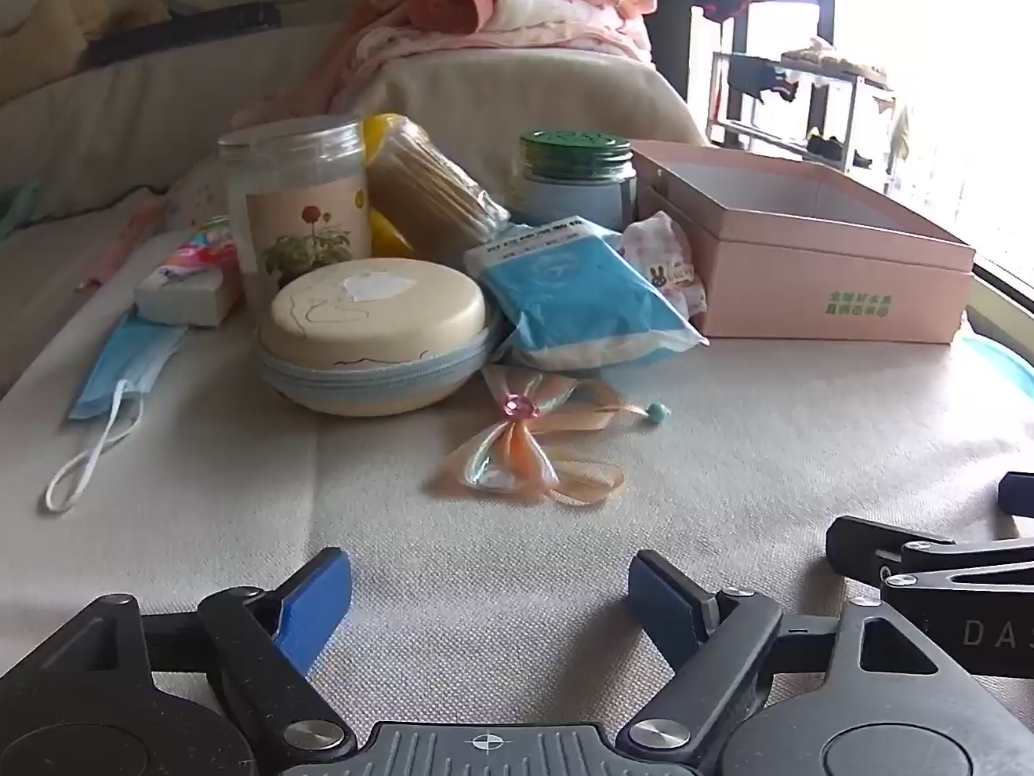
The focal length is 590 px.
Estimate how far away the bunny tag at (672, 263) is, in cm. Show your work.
True size ≈ 5.0 cm
Endpoints: (632, 222), (706, 297)
Size in pixels = √((706 − 632)² + (297 − 222)²) = 105 px
Distance = focal length × true size / size in pixels = 590 × 5.0 / 105 = 28.1 cm
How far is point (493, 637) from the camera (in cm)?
14.7
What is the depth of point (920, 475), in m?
0.19
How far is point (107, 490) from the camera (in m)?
0.19
